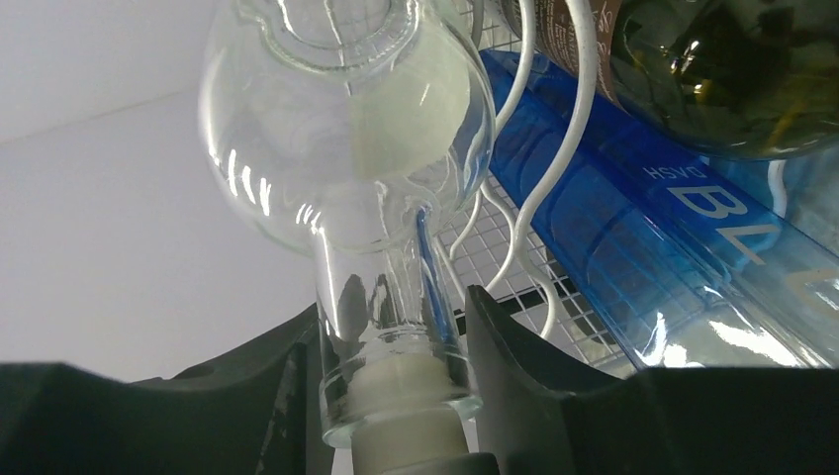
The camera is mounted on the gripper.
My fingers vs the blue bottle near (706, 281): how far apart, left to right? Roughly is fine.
right by 10 cm
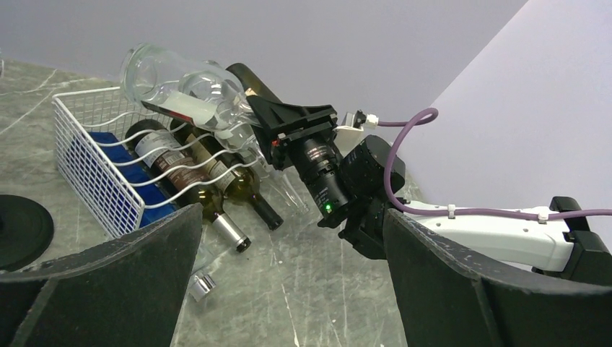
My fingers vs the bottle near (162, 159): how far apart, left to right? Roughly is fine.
left by 24 cm
